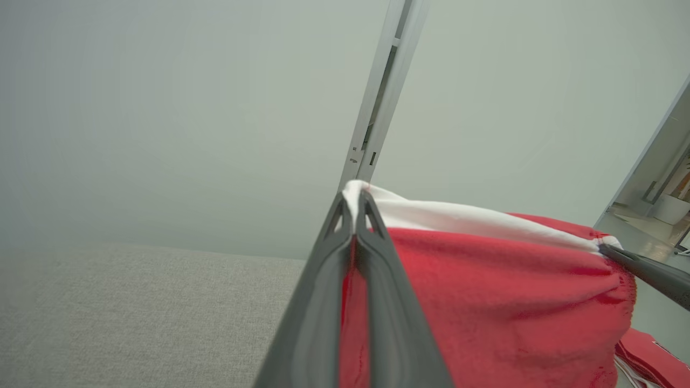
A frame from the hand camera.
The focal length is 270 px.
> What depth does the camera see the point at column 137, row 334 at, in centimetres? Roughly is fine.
25 cm
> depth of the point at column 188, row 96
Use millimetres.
504 mm
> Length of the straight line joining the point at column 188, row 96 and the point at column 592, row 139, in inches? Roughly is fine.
43 in
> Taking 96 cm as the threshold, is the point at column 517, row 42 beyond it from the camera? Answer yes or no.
no
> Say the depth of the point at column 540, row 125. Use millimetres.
716 mm
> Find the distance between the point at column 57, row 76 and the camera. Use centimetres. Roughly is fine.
44 cm
